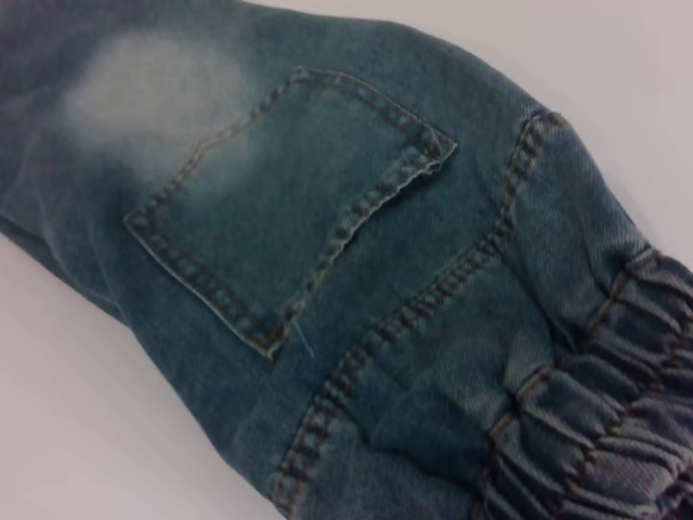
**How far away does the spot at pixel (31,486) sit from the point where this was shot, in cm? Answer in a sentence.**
Seen from the camera, the spot at pixel (31,486) lies at a depth of 26.5cm.

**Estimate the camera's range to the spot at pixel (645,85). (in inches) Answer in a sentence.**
Looking through the camera, the spot at pixel (645,85) is about 11.4in away.

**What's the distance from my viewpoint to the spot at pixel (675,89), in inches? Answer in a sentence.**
The spot at pixel (675,89) appears at a camera distance of 11.2in.

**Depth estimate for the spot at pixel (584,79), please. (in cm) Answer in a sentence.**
The camera is separated from the spot at pixel (584,79) by 29.9cm.

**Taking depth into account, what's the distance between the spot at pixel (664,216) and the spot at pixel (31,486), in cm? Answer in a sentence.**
Going straight from the spot at pixel (664,216) to the spot at pixel (31,486) covers 27.2cm.

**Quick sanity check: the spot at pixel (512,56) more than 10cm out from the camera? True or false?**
true

